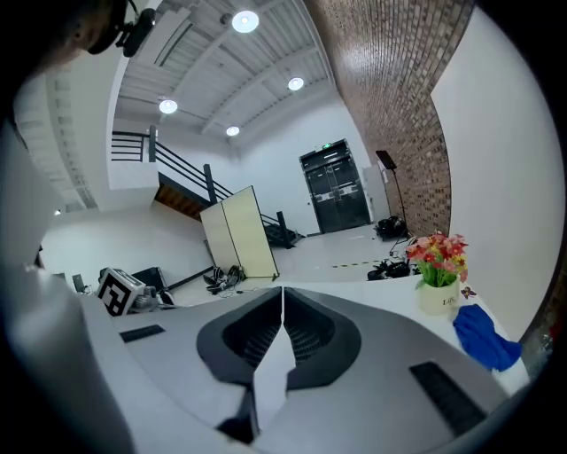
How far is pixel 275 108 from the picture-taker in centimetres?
489.0

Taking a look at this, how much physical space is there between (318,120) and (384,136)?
11.444ft

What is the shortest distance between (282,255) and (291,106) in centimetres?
598.0

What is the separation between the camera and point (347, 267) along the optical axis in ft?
6.982

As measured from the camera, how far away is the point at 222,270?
10.242ft

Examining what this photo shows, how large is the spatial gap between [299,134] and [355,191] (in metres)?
3.233

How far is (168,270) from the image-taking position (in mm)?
3105

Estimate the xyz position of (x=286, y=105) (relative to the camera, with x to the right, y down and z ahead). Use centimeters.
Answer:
(11.6, -508.5, 466.6)

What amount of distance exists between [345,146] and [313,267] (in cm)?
448.5

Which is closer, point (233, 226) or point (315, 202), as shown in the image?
point (233, 226)

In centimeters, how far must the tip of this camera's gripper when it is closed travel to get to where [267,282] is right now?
257.9

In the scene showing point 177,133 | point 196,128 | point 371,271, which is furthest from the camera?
point 196,128

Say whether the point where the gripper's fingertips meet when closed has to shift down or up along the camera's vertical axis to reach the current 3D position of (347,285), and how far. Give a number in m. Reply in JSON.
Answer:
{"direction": "down", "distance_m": 0.197}

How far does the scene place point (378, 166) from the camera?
3.168 meters

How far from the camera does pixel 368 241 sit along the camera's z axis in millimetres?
2951

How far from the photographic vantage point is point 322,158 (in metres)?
4.843

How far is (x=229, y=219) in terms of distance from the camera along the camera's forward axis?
9.077 feet

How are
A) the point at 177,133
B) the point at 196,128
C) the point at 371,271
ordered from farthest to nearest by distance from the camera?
the point at 196,128 > the point at 177,133 > the point at 371,271

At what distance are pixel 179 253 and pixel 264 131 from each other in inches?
239.68

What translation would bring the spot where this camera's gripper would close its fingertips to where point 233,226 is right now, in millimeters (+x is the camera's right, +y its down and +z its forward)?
(-1072, 7, 2646)

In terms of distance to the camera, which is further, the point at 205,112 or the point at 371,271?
the point at 205,112

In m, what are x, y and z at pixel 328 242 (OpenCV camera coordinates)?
(1.357, 0.575, 3.953)

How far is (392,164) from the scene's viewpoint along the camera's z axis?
1.799m

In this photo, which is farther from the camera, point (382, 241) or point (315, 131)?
point (315, 131)

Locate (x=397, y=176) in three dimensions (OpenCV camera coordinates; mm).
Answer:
(2285, -944, 2134)

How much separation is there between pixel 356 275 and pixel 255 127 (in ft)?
22.951

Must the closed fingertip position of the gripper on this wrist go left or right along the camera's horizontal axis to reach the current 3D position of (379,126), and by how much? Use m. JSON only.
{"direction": "right", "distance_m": 1.966}
